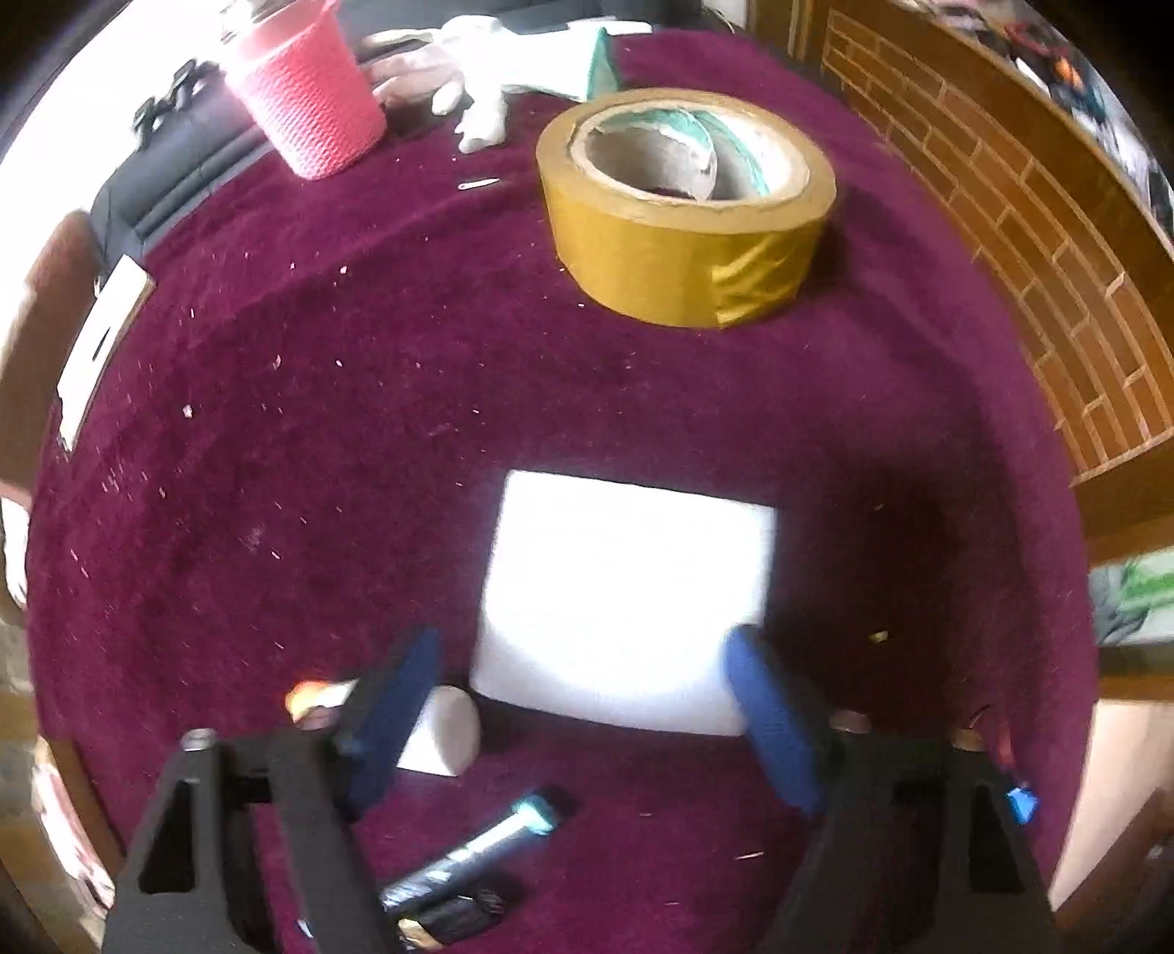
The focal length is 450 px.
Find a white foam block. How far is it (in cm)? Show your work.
Position in the image: (617, 591)
Endpoints: (604, 722), (642, 487)
Span in pixels = sqrt((642 - 604)**2 + (722 - 487)**2) = 238 px
Physical span ~ 7.0 cm
Depth = focal length * physical span / span in pixels = 450 * 7.0 / 238 = 13.2 cm
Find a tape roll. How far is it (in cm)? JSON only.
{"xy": [687, 203], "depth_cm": 11.3}
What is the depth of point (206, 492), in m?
0.173
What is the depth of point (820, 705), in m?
0.075
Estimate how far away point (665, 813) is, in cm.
12.1
